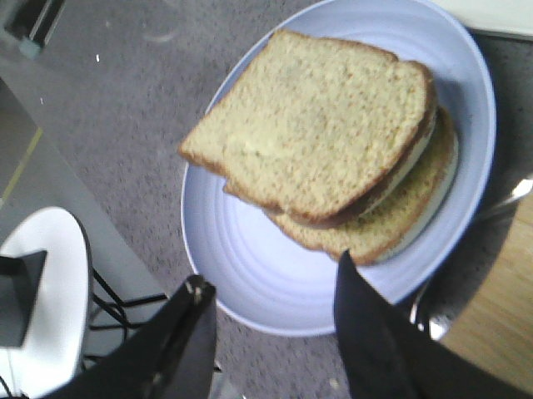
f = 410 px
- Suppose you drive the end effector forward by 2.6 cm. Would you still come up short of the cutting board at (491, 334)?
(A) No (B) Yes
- (B)
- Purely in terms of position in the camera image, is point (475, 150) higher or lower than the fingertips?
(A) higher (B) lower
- (A)
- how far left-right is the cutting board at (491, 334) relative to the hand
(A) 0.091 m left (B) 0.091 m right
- (B)
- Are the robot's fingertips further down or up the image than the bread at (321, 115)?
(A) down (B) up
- (A)
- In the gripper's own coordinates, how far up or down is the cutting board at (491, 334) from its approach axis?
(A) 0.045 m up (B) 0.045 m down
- (B)
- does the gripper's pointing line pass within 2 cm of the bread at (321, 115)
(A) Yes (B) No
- (B)
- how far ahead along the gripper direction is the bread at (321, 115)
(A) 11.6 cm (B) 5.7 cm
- (A)
